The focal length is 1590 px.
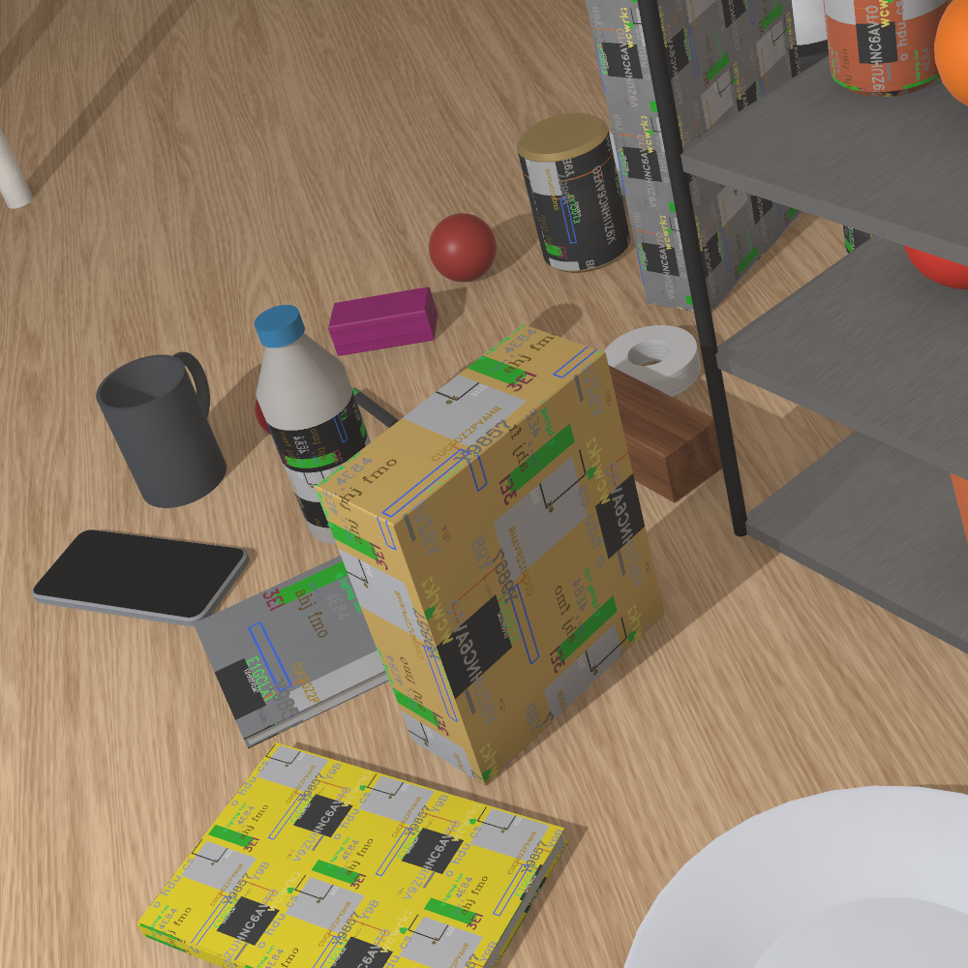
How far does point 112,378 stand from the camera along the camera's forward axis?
1.168 metres

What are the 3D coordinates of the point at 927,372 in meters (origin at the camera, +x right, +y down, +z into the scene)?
(0.242, -0.061, 0.865)

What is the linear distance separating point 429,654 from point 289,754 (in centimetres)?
14.5

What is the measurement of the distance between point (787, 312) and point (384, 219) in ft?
1.963

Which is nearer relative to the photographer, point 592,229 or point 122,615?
point 122,615

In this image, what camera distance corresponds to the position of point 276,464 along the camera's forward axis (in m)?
1.192

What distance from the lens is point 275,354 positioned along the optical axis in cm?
102.3

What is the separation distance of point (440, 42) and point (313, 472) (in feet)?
2.750

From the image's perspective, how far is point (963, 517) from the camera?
2.907 ft

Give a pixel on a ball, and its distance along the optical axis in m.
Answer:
(462,247), 1.294 m

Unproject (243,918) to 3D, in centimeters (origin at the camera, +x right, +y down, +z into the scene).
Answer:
(-12.9, 23.2, 85.0)

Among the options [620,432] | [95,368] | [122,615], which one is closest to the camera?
[620,432]

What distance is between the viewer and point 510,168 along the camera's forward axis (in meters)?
1.474

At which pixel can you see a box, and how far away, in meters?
(498, 548), 0.839 meters

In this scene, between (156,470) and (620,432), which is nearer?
(620,432)

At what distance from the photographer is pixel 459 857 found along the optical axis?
84.8cm

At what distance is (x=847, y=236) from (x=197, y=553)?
50.6 cm

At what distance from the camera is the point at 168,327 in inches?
54.82

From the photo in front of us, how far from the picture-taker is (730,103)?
116.4cm
